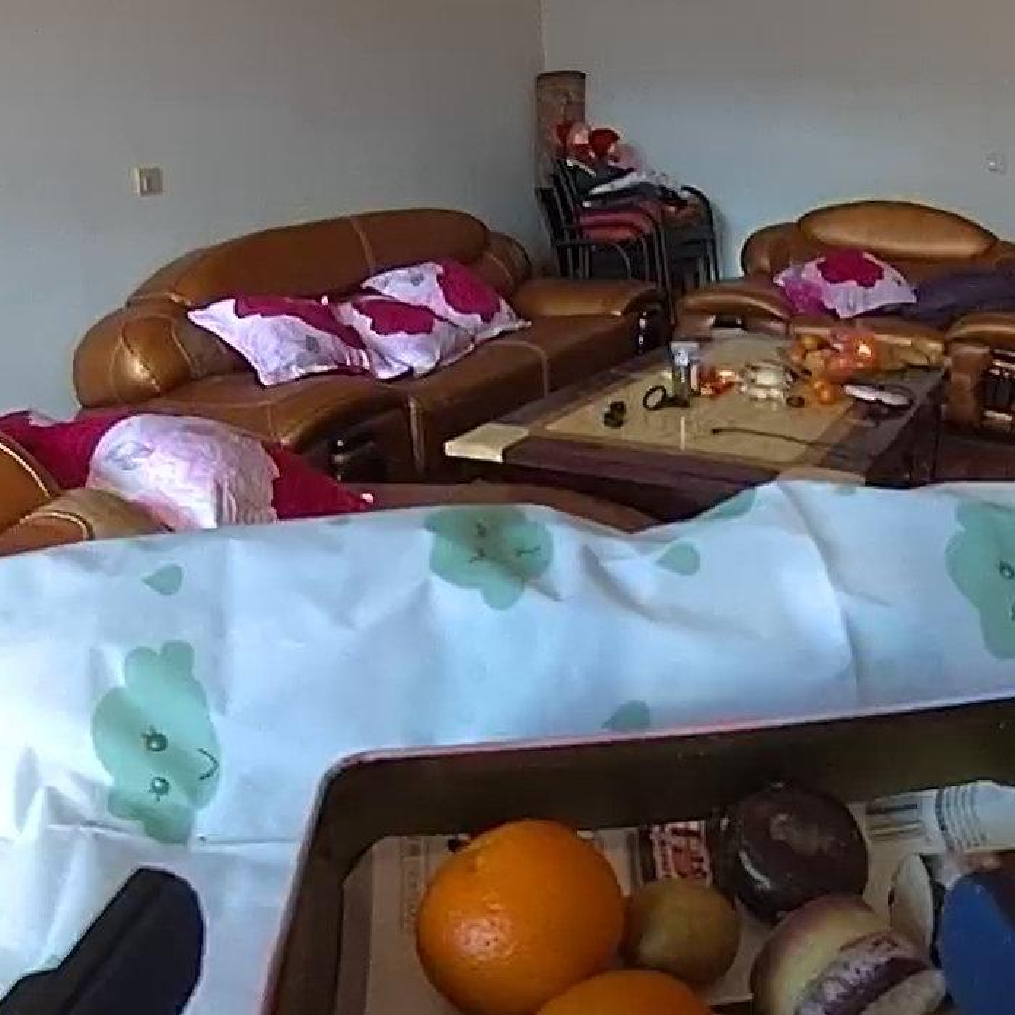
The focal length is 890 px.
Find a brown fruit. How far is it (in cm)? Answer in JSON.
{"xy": [678, 925], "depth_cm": 18.7}
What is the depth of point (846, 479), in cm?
143.0
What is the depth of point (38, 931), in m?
0.21
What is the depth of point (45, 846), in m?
0.24
